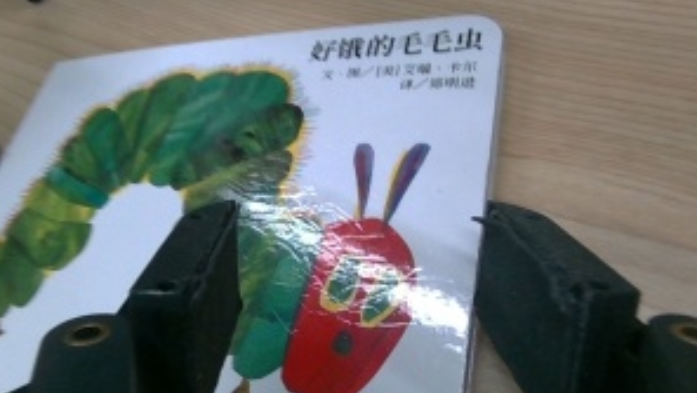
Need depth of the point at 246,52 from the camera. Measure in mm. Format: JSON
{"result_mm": 178}
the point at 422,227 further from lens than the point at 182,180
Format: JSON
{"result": false}
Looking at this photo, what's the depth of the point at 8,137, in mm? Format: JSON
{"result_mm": 224}
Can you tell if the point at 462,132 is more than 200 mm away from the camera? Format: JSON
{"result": false}
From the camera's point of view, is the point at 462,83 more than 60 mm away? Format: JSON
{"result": true}
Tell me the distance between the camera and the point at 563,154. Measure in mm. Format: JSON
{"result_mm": 131}
